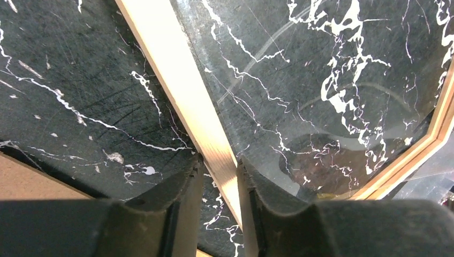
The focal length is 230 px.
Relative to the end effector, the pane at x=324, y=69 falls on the right.
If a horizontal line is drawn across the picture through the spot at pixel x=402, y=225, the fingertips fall above it.
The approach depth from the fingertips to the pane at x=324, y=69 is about 0.065 meters.
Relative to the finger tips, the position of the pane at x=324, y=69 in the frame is higher.
